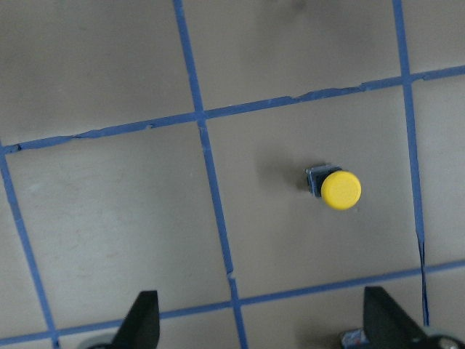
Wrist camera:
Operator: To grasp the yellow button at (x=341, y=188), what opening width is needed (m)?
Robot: 0.038m
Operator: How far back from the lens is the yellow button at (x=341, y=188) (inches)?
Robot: 12.9in
